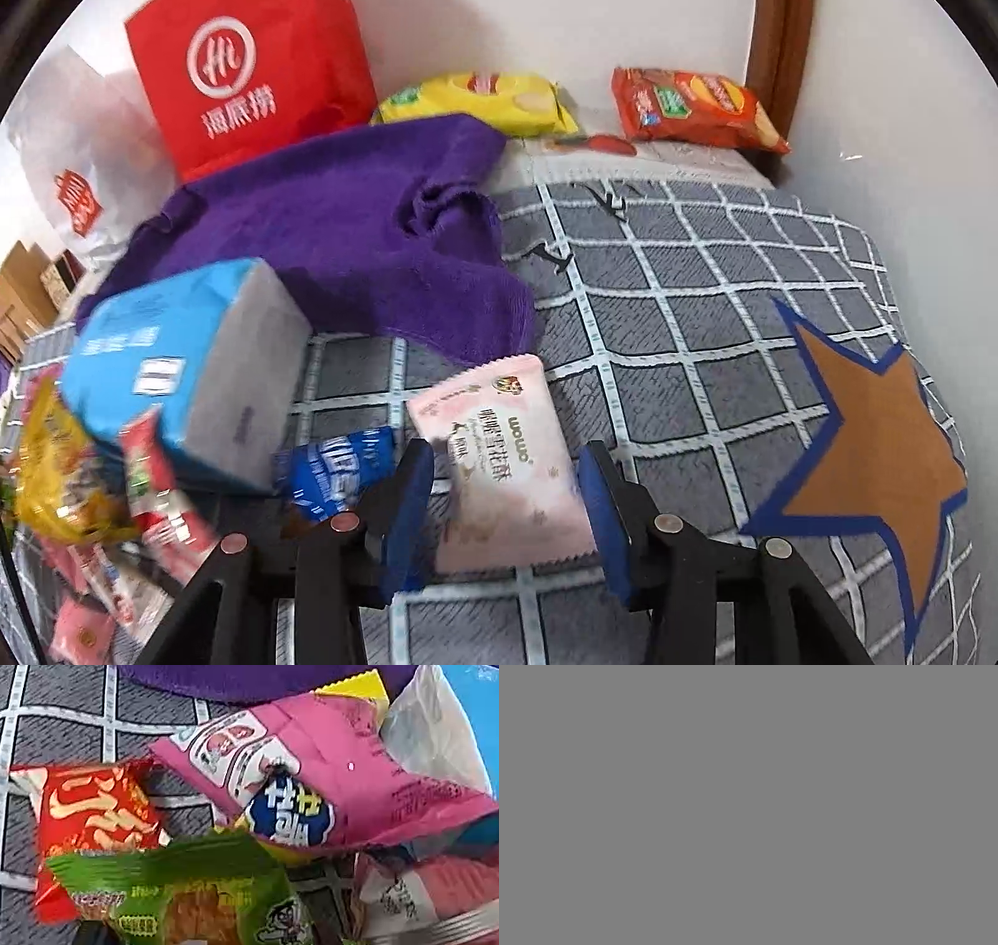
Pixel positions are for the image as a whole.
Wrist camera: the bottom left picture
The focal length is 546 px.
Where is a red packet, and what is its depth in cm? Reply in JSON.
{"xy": [96, 812], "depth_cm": 17.5}
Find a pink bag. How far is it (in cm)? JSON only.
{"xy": [331, 777], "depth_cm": 16.2}
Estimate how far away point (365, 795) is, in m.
0.16
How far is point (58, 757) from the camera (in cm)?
21.1
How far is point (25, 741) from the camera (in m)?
0.21
